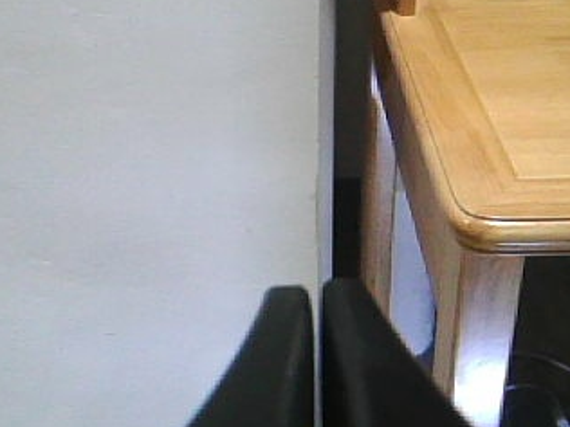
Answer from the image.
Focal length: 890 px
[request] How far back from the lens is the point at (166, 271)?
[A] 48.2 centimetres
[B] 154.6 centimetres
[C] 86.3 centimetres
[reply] [C] 86.3 centimetres
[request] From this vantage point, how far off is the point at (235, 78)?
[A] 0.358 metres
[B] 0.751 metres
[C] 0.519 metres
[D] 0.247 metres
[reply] [B] 0.751 metres
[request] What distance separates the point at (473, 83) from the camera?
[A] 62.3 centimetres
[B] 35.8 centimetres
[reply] [A] 62.3 centimetres
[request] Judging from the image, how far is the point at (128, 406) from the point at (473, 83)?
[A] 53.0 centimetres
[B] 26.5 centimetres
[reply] [A] 53.0 centimetres
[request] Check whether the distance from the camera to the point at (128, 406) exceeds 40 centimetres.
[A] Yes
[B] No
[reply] [A] Yes
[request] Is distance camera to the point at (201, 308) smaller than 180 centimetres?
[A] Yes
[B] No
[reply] [A] Yes
